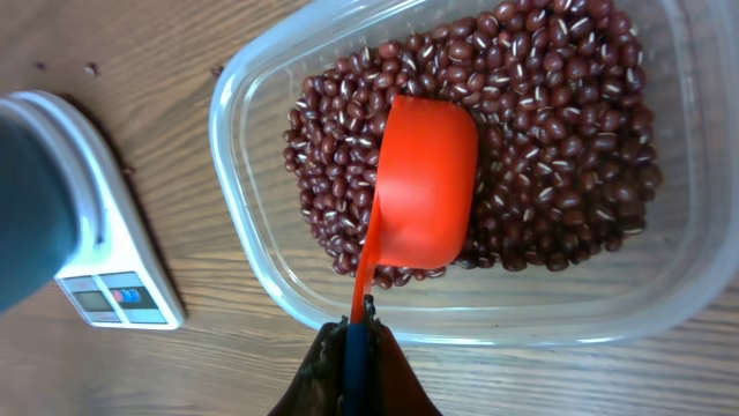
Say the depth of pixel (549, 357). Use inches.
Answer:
Depth: 7.5 in.
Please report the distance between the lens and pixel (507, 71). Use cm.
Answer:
It's 12.4 cm away.
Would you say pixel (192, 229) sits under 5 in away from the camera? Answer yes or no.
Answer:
no
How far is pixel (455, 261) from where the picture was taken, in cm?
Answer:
14.9 cm or so.
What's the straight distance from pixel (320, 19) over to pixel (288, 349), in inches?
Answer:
Best guess: 9.5 in.
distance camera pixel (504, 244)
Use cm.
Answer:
It's roughly 13.9 cm from the lens.
